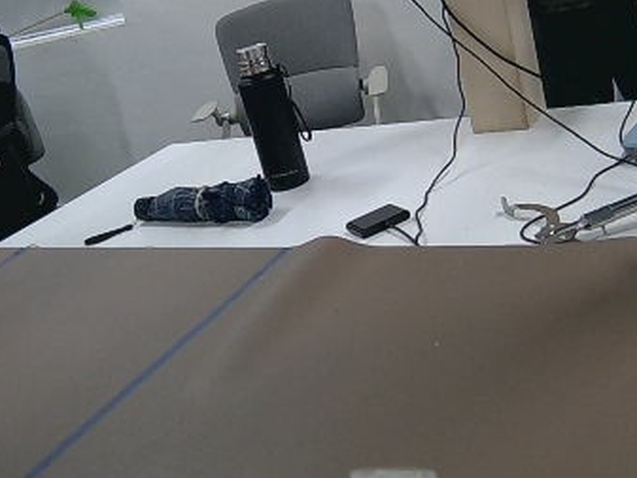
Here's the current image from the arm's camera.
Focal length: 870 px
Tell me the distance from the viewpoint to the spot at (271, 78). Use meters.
1.312 m.

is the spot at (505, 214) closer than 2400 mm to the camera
Yes.

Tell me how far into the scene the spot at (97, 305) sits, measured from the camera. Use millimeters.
866 mm.

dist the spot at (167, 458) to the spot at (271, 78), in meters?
0.821 m.

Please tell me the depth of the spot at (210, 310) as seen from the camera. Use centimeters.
78.3 cm.

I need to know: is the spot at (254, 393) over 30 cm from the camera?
Yes.

